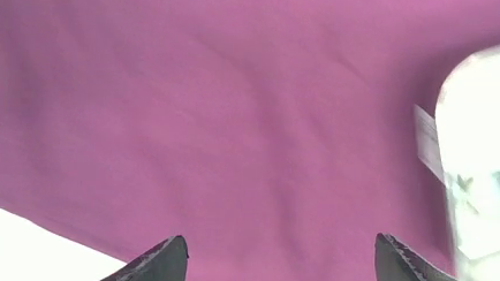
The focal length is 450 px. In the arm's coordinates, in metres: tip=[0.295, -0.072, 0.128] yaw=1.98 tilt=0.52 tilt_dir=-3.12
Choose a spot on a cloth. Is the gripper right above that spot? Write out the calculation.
Cloth: at (199, 63)
Going straight down, the gripper lands at: (245, 139)
Error right in the picture ~ -0.023 m
Error up in the picture ~ 0.043 m
Picture right, in the arm's axes = (cos(yaw), sin(yaw)) = (cos(1.98), sin(1.98)) = (-0.398, 0.917)
Picture up, in the arm's axes = (-sin(yaw), cos(yaw)) = (-0.917, -0.398)
Move = error right * picture right + error up * picture up = -0.023 * (-0.398, 0.917) + 0.043 * (-0.917, -0.398) = (-0.030, -0.038) m
New position = tip + move = (0.295, -0.072) + (-0.030, -0.038) = (0.265, -0.110) m
Length of the move = sqrt((-0.030)**2 + (-0.038)**2) = 0.048 m
Lined up (within 0.02 m)? 0.048 >= 0.02, so no
